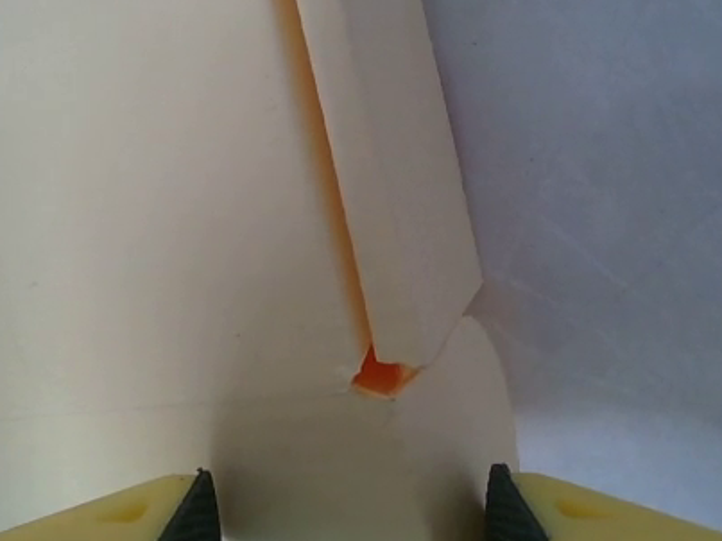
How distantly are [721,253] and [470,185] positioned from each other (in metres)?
0.039

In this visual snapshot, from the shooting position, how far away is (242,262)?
0.275 ft

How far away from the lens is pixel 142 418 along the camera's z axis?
96mm

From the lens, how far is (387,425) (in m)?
0.083

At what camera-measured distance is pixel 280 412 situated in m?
0.087

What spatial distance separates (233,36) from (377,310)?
1.38 inches

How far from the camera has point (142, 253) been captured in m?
0.089

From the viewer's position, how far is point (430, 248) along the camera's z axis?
3.53 inches

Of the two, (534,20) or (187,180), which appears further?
(534,20)

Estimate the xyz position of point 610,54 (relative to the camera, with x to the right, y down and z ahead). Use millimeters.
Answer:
(38, -33, 106)

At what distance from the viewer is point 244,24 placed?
77mm

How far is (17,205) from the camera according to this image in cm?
9.4

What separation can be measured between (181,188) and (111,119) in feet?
0.042

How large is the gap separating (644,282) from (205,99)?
0.071m

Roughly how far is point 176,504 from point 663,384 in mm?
74

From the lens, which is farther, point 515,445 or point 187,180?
point 515,445

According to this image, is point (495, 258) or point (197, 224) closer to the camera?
point (197, 224)

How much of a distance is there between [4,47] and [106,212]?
1.01 inches

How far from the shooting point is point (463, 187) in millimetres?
117

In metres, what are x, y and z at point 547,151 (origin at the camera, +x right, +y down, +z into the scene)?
(0.029, -0.019, 0.111)

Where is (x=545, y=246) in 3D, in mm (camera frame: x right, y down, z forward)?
(30, -4, 114)
